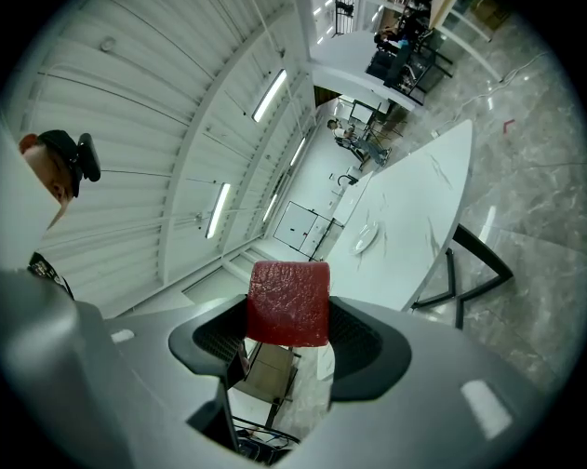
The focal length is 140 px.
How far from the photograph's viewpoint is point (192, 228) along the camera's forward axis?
2499 millimetres

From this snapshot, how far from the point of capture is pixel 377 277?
0.335 meters

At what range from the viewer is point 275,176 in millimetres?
4603

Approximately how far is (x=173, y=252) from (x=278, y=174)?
12.643 ft

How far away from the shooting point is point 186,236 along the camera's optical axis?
2436mm

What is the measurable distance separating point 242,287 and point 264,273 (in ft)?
14.028

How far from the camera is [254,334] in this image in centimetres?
8.7

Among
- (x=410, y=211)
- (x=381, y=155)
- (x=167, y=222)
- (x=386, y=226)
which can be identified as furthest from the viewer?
(x=381, y=155)

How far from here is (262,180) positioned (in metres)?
4.361

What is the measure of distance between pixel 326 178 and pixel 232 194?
3345mm

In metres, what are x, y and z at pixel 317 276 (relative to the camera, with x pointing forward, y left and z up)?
(0.101, -0.018, -0.031)

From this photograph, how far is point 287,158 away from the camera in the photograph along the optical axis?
4.523 metres

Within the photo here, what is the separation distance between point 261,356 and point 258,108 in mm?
4112

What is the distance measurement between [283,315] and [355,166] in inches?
226.27

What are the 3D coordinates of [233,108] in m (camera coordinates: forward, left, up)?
(1.788, 1.016, 2.167)

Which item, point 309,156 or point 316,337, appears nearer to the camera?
point 316,337

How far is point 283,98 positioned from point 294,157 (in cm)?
204.0

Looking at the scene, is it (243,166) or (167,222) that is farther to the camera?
(243,166)

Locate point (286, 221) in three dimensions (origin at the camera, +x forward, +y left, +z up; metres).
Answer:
(4.198, 0.225, 0.407)

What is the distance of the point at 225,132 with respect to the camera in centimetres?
199.1

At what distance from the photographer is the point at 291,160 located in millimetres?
4583

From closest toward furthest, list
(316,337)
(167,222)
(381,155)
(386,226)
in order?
1. (316,337)
2. (386,226)
3. (167,222)
4. (381,155)

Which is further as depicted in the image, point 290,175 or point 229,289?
point 290,175
